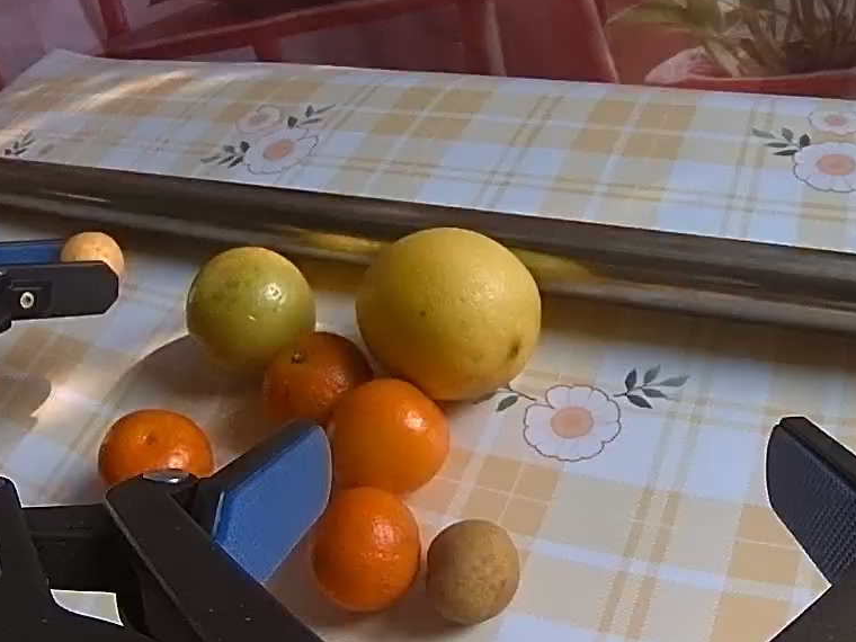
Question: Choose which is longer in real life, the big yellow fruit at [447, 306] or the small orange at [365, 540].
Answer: the big yellow fruit

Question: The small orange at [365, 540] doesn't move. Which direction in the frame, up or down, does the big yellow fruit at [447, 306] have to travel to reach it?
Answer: down

